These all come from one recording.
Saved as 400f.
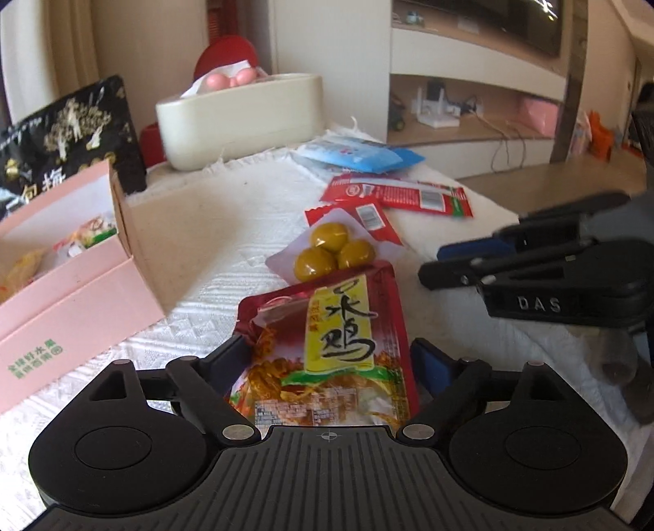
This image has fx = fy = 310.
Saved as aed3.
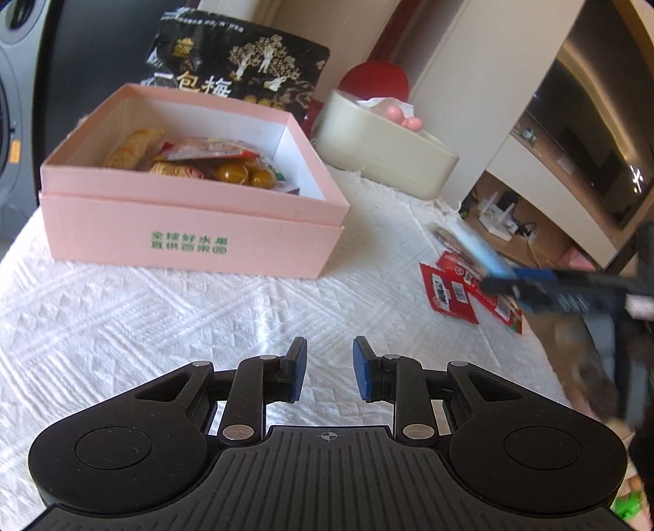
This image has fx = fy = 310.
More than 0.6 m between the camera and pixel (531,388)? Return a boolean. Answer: False
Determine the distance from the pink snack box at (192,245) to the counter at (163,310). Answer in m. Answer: 0.043 m.
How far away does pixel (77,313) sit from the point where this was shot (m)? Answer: 0.127 m.
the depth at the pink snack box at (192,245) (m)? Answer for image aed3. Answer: 0.171 m.
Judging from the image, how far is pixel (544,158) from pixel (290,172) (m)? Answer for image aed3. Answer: 1.493 m.
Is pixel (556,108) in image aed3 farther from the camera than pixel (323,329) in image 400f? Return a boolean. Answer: True
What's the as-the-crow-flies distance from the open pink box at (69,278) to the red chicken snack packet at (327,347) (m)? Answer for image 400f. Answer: 0.140 m.
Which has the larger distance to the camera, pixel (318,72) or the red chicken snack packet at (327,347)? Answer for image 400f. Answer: Pixel (318,72).
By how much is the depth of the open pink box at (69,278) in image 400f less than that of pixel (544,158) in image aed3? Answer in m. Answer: 1.047 m.
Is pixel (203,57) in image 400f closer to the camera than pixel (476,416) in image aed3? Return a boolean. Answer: False
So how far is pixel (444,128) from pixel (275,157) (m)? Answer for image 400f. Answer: 1.365 m.
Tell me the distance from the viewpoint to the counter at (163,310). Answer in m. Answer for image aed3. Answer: 0.158 m.
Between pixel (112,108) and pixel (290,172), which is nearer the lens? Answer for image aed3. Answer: Pixel (112,108).
